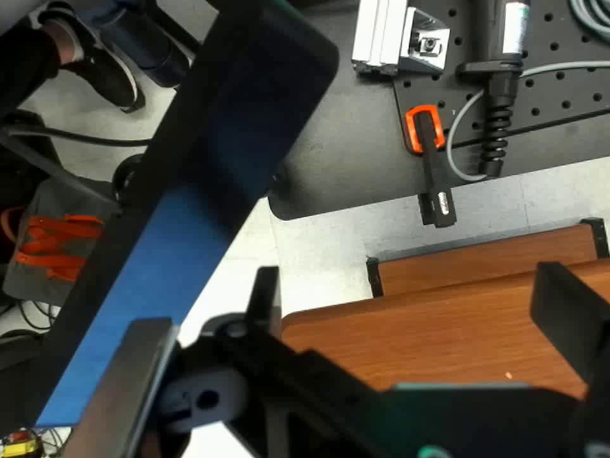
Relative to the camera, the surface at x=313, y=233 sits at a depth of 121.6 cm.
Of the two, the surface at x=126, y=340 and the surface at x=553, y=296, the one nearest the camera is the surface at x=126, y=340.
Looking at the surface at x=126, y=374 and the surface at x=597, y=199, the one further back is the surface at x=597, y=199.
The z-distance from the camera to the surface at x=588, y=168 is 107.0 cm.
From where the picture was taken, the surface at x=256, y=210 is about 124.5 cm away.
